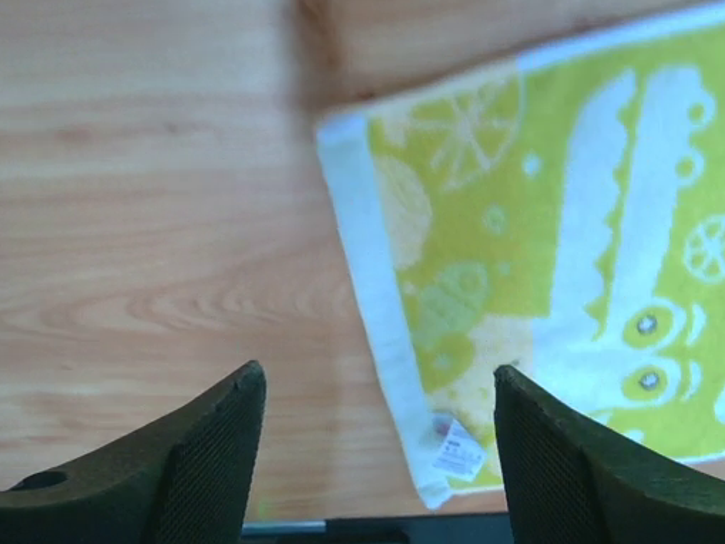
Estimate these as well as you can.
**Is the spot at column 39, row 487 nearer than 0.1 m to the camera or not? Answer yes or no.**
yes

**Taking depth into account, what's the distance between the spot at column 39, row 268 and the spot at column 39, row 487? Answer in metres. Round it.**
My estimate is 0.21 m.

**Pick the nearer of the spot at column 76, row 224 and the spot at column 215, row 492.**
It's the spot at column 215, row 492.

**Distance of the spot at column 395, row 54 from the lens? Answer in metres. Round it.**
Close to 0.20 m.

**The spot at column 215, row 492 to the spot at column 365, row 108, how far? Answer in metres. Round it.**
Estimated: 0.15 m.

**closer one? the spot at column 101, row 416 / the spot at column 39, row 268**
The spot at column 39, row 268 is the nearer one.

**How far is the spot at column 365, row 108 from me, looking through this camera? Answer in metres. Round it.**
It's about 0.21 m away.

